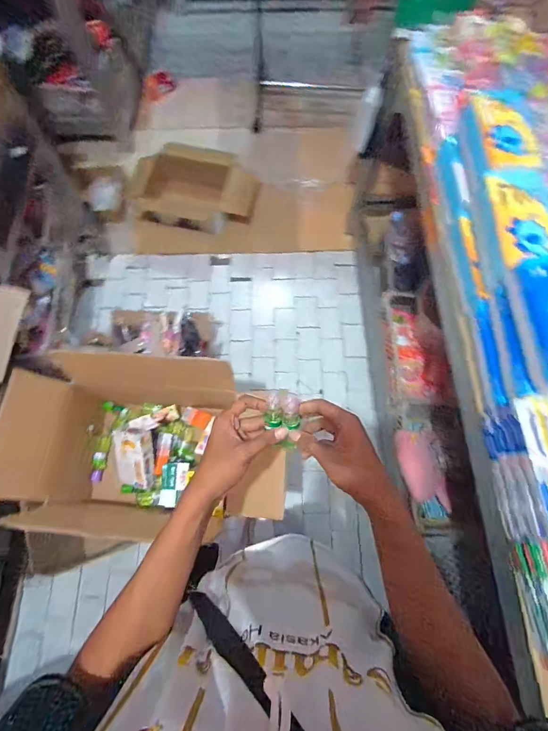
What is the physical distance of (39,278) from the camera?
1161 millimetres

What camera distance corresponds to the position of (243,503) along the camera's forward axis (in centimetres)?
73.8

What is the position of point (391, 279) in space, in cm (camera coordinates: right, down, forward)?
(41.9, -31.1, 132.8)

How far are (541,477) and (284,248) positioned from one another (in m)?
1.668

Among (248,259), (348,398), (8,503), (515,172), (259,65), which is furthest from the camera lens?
(259,65)

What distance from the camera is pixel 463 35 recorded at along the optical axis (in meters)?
0.869

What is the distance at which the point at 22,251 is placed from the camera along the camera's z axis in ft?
3.531

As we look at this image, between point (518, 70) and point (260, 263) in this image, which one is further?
point (260, 263)

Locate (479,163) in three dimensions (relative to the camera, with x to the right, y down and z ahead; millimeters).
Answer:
(365, -362, 662)

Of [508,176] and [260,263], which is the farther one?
[260,263]

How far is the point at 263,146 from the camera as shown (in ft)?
6.922

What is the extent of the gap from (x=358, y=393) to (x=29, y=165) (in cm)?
136.3

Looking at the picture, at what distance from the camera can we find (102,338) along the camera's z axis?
50.78 inches

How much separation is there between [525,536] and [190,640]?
497 millimetres

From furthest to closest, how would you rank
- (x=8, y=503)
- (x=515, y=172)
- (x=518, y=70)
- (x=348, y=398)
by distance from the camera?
(x=348, y=398)
(x=8, y=503)
(x=518, y=70)
(x=515, y=172)

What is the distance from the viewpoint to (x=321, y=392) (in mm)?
1477

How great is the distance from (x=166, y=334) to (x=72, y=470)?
0.498 metres

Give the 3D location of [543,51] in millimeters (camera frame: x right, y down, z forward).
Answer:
(634, -743, 874)

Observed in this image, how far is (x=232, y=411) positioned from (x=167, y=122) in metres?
2.318

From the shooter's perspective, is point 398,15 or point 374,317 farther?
point 374,317

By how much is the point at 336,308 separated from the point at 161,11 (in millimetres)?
1998

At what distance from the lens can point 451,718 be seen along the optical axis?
331 mm

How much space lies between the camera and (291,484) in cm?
132.8
